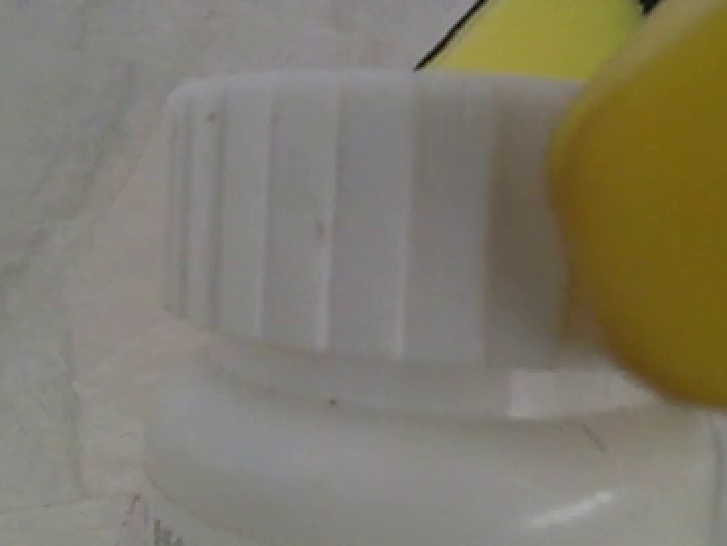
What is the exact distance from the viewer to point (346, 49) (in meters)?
0.428

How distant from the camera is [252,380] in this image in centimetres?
5.6

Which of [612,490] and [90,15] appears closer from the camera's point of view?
[612,490]

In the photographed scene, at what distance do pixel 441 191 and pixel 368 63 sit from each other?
395 mm

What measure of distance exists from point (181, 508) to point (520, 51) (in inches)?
3.33

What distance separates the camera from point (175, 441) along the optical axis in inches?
2.23

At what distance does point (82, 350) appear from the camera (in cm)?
29.4

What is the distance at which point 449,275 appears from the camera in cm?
4.9

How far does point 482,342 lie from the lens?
0.163ft

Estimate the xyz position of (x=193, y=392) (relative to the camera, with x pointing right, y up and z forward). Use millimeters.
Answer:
(-12, -9, 58)

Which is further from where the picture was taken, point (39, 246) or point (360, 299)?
point (39, 246)

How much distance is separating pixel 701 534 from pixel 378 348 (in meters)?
0.027

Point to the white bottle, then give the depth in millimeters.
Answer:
(421, 510), 48 millimeters

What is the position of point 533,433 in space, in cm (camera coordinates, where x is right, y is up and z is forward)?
(1.1, -1.0, 5.1)

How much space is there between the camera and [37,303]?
0.298 m

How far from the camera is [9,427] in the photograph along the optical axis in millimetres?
271

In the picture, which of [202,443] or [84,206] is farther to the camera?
[84,206]

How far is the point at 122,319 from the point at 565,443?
0.276 meters
